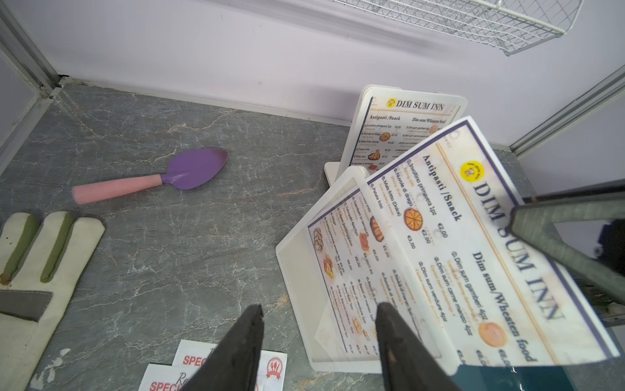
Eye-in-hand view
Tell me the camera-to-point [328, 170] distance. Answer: About 0.455 m.
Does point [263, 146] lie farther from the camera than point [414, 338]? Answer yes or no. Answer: Yes
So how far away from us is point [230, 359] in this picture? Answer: The depth is 0.065 m.
